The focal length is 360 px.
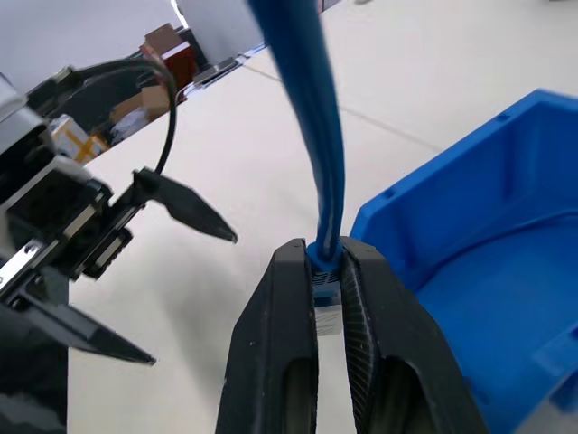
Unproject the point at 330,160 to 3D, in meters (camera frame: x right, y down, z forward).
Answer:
(0.008, -0.010, 0.061)

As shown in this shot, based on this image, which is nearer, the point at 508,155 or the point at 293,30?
the point at 293,30

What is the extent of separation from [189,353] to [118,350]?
4.48 inches

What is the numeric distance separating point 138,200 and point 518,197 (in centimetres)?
23.5

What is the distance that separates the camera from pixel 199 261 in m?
0.34

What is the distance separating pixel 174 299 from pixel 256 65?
54.0 cm

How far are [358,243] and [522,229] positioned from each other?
7.63 inches

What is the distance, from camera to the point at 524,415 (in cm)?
11.9

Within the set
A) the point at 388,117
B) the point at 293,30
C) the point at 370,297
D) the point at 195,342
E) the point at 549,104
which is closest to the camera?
the point at 293,30

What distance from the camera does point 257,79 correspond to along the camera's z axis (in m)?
0.65

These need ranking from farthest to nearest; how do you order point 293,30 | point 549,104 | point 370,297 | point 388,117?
point 388,117, point 549,104, point 370,297, point 293,30

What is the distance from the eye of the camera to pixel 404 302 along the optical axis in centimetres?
6.7

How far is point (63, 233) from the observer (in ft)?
0.60

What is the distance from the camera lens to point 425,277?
22.9 centimetres

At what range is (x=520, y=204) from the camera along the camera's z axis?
0.22 meters

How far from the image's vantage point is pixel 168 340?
0.947 feet

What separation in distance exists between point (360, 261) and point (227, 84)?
2.249ft

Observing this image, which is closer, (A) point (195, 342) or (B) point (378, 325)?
(B) point (378, 325)

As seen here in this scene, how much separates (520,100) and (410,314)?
188mm

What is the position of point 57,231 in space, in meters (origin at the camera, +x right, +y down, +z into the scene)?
(-0.117, 0.008, 0.181)

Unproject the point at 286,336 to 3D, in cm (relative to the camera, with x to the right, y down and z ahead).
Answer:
(0.0, 2.0, 6.1)

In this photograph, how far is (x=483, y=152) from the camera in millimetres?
194

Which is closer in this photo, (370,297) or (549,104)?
(370,297)
